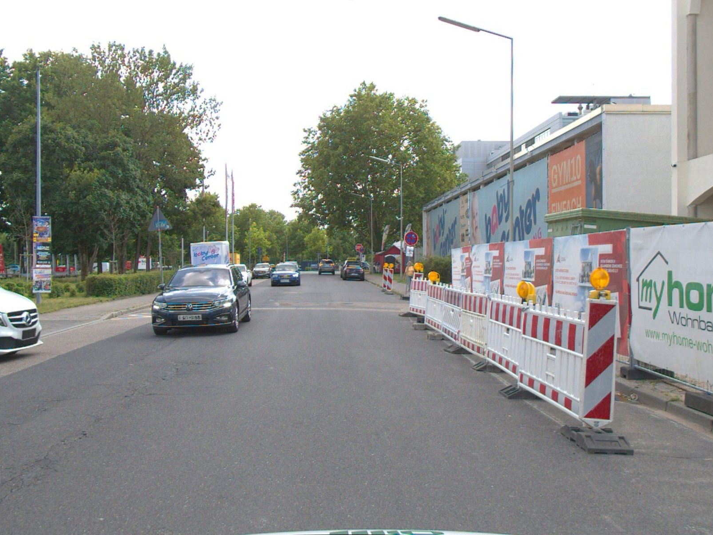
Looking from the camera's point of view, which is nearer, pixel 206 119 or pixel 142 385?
pixel 142 385

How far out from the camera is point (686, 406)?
821cm

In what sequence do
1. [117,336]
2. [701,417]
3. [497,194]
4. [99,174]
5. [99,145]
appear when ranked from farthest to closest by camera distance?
[99,145] > [99,174] > [497,194] > [117,336] > [701,417]

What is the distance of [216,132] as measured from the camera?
62.1 meters

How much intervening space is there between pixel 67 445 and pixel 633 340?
7439 millimetres

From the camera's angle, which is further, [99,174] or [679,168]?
[99,174]

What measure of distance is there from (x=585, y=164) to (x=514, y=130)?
9.71 m

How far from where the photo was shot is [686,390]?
30.0 feet

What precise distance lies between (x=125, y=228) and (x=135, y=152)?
18.1 feet

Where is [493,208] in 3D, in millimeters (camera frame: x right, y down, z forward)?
(9053, -3694, 47657)

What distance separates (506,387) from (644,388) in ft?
5.88

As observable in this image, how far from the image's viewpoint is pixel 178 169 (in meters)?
64.7

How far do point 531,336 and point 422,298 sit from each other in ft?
39.0

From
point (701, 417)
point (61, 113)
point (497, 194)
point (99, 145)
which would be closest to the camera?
point (701, 417)

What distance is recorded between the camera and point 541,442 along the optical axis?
6.68m

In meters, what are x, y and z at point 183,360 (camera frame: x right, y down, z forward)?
(-2.79, 1.42, 11.57)

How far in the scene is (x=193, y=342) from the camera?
14118 millimetres

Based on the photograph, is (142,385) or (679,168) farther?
(679,168)

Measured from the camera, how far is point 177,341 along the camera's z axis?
1439 centimetres

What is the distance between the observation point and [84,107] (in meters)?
55.6

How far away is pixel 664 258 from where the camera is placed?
9121mm

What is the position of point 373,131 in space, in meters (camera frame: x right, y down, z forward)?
(1.87, -14.25, 79.09)

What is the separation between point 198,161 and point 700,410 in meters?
58.1
